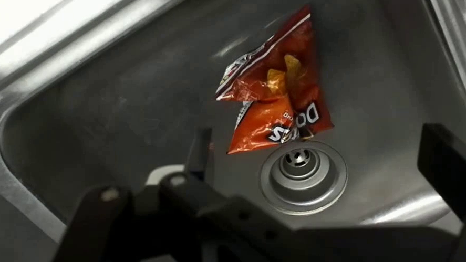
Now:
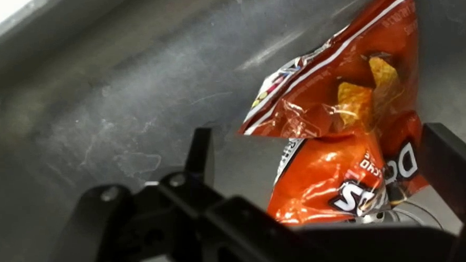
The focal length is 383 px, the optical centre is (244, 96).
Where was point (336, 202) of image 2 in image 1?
[270, 137]
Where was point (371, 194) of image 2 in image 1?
[287, 130]
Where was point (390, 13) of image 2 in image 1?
[297, 28]
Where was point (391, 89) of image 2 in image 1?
[298, 72]
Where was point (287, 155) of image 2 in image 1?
[241, 113]
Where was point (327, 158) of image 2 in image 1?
[264, 113]
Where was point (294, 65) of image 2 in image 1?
[244, 58]
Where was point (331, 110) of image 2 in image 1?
[263, 84]
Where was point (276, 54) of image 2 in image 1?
[233, 51]
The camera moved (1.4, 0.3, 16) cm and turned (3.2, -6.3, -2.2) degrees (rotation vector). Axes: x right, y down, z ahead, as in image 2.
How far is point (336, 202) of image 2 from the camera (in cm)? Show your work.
Match in image 1: (270, 137)
Lens distortion: small
With the camera's turn undone = (270, 137) rotated by (-3.2, 6.3, 2.2) degrees = (311, 161)
Disparity in y = 161 - 202 = -41 px
Pixels from centre = 161 - 96 = 65 px
Depth = (focal length * move down - pixels from centre * move ahead) / disparity = (383 * 0.3 - 65 * 16) / (-41) = (114.9 - 1040) / (-41) = -925.1 / (-41) = 22.6 cm
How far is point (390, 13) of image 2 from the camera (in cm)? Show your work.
Match in image 1: (297, 28)
Lens distortion: small
With the camera's turn undone = (297, 28) rotated by (-3.2, 6.3, 2.2) degrees = (342, 52)
Disparity in x = 342 - 390 = -48 px
Pixels from centre = 342 - 244 = 98 px
Depth = (focal length * move right - pixels from centre * move ahead) / disparity = (383 * 1.4 - 98 * 16) / (-48) = (536.2 - 1568) / (-48) = -1031.8 / (-48) = 21.5 cm
